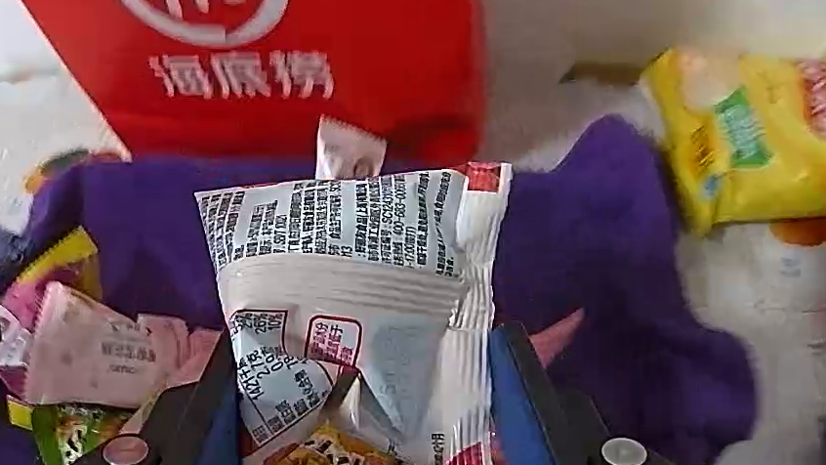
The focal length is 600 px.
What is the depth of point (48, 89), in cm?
45.4
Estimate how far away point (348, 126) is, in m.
0.303
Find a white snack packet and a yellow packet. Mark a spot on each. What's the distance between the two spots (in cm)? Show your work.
White snack packet: at (339, 278), depth: about 11.7 cm
Yellow packet: at (756, 129), depth: about 26.6 cm
Gap across the image: about 21.0 cm
Depth gap = 26.6 - 11.7 = 14.9 cm
Total distance = sqrt(gap across the image^2 + depth gap^2) = sqrt(21.0^2 + 14.9^2) = 25.7 cm
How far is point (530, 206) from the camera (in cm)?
28.5
